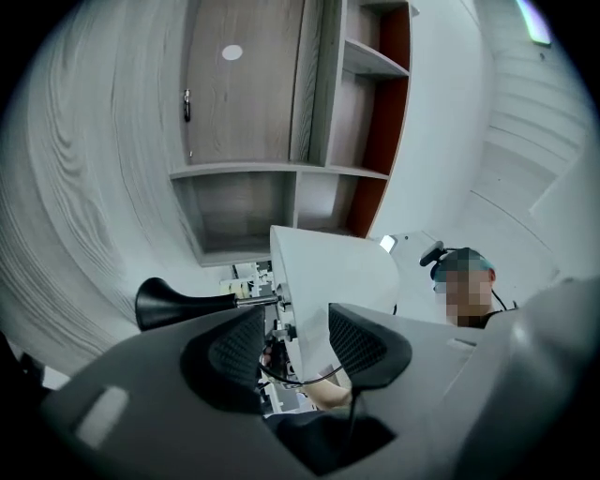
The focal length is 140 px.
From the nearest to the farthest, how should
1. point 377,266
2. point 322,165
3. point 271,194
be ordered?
point 377,266 < point 322,165 < point 271,194

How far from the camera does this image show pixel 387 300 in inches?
5.15

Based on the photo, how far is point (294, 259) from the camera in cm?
11.3

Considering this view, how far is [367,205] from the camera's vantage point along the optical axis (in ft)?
1.50

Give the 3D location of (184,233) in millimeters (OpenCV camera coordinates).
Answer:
(-268, -12, 276)

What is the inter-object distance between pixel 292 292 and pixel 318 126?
378 millimetres

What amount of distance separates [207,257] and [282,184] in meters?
0.32

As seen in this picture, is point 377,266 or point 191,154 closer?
point 377,266

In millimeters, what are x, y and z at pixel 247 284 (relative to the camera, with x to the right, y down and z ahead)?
(-1046, 928, 2710)

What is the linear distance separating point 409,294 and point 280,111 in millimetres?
2525

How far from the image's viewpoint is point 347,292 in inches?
4.52

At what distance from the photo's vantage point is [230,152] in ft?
1.05

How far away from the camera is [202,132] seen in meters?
0.27

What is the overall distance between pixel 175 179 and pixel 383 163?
545 mm

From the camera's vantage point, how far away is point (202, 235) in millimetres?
390

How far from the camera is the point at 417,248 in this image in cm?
159.4

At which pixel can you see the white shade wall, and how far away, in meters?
[323,267], 0.117 meters
